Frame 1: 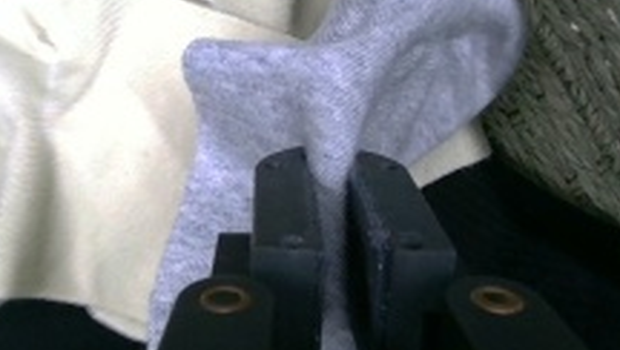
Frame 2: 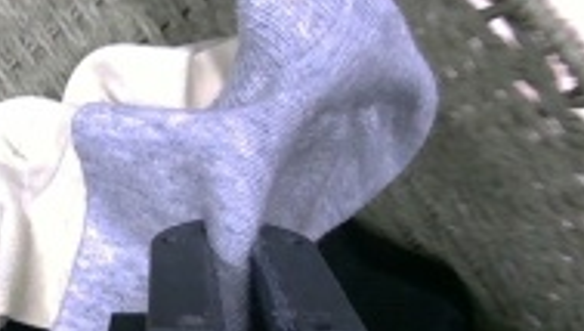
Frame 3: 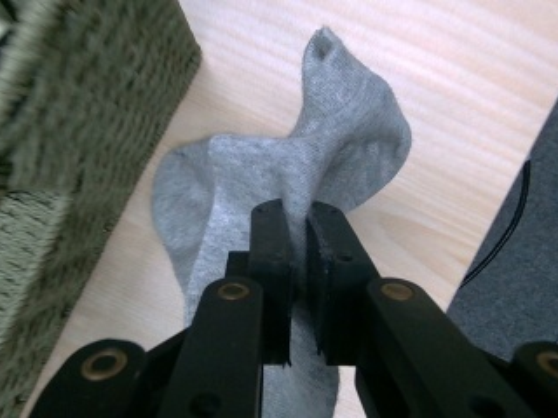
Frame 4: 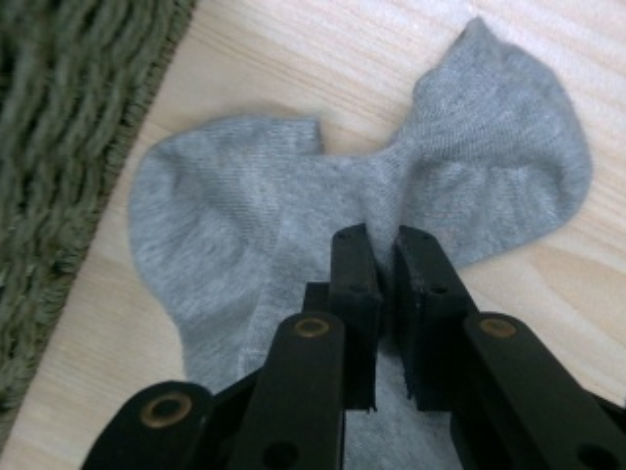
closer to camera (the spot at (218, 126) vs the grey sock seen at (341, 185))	The grey sock seen at (341, 185)
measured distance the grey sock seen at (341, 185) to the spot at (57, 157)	7 centimetres
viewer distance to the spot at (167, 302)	13 centimetres
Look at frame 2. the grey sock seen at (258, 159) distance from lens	10 centimetres
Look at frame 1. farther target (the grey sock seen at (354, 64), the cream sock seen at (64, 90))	The cream sock
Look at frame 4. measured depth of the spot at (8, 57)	9 centimetres
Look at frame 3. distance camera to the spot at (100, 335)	22 centimetres
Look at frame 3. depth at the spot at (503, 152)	22 centimetres
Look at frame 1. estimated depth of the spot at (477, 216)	16 centimetres
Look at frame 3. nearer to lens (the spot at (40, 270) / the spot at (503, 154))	The spot at (40, 270)
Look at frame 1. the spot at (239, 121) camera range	11 centimetres
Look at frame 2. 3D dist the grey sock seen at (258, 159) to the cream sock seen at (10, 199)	15 centimetres
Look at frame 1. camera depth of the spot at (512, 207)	17 centimetres
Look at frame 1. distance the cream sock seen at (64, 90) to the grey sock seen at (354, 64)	8 centimetres
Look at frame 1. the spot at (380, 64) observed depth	11 centimetres
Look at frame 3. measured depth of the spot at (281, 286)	8 centimetres
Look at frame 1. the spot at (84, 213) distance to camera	14 centimetres
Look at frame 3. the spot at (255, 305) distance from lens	7 centimetres
